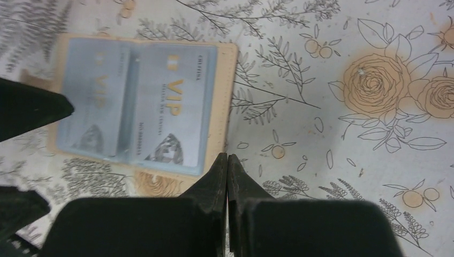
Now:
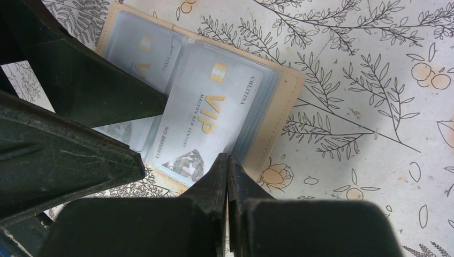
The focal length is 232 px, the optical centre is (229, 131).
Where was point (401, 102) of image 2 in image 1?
[301, 71]
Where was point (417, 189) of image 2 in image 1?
[322, 138]
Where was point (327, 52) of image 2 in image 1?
[242, 38]
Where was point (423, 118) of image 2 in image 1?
[318, 81]
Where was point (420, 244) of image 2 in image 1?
[330, 182]
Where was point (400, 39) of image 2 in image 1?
[293, 24]
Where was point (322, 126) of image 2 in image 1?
[245, 98]
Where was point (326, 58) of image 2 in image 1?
[242, 43]
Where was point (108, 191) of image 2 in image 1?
[67, 188]
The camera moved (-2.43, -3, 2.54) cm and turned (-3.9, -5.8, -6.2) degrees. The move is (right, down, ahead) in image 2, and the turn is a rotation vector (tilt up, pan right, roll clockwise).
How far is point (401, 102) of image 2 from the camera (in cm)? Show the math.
Match in image 1: (301, 71)
Lens distortion: small
Without the rotation = (301, 71) rotated by (3.9, 5.8, 6.2) degrees = (337, 61)
Shift in x = 337 - 401 = -64 px
Pixels from centre = 337 - 229 = 108 px
Depth = (focal length · move right - pixels from centre · move ahead) / shift = (232 · (-2.43) - 108 · 2.54) / (-64) = (-563.76 - 274.32) / (-64) = -838.08 / (-64) = 13.1 cm
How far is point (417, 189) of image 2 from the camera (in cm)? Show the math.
Match in image 1: (322, 138)
Lens distortion: small
Without the rotation = (322, 138) rotated by (3.9, 5.8, 6.2) degrees = (350, 134)
Shift in x = 350 - 417 = -67 px
Pixels from centre = 350 - 229 = 121 px
Depth = (focal length · move right - pixels from centre · move ahead) / shift = (232 · (-2.43) - 121 · 2.54) / (-67) = (-563.76 - 307.34) / (-67) = -871.1 / (-67) = 13.0 cm
